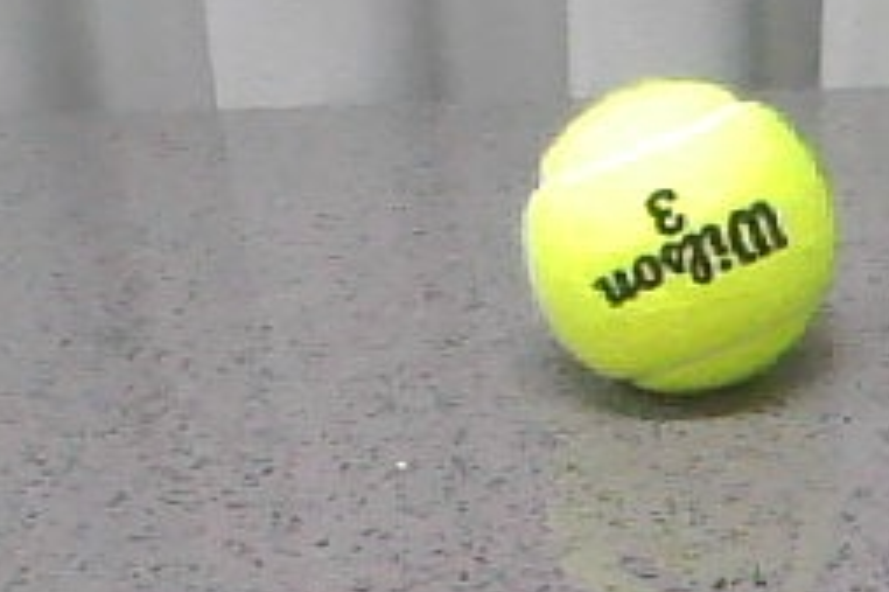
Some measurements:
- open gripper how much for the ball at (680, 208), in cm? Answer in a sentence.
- Width-wise, the ball at (680, 208) comes in at 6.9 cm.
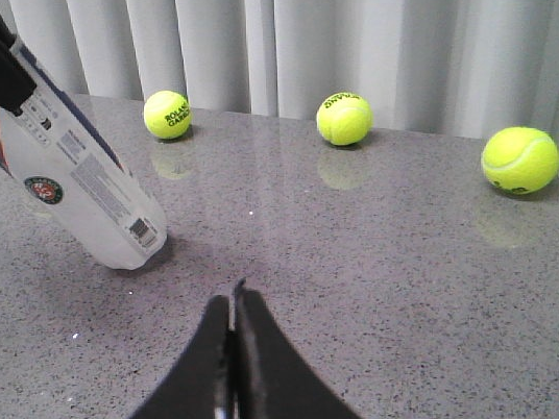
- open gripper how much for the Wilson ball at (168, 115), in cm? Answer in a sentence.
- Width-wise, the Wilson ball at (168, 115) comes in at 6.7 cm.
